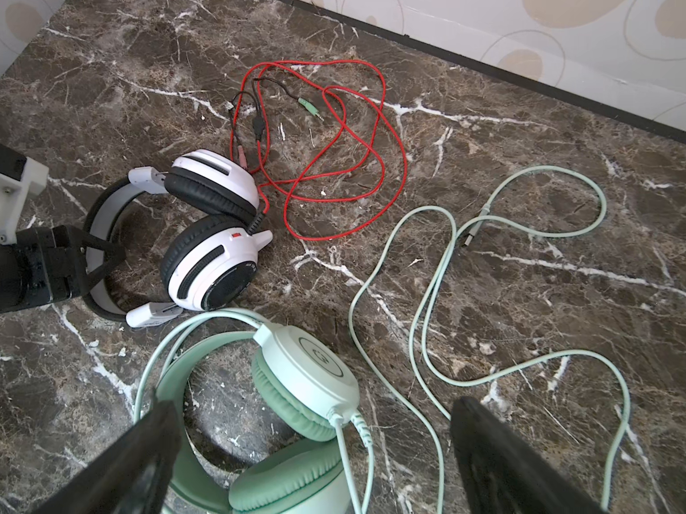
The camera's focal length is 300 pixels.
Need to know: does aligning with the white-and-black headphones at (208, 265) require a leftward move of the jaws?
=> yes
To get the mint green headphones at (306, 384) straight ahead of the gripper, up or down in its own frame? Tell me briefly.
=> Shift down.
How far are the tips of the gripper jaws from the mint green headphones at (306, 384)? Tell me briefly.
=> About 0.152 m straight-line.
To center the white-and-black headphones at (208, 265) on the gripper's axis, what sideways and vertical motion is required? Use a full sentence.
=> It's 0.095 m left and 0.053 m down in the gripper's frame.
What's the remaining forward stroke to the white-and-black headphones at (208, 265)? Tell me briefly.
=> Something like 0.174 m.
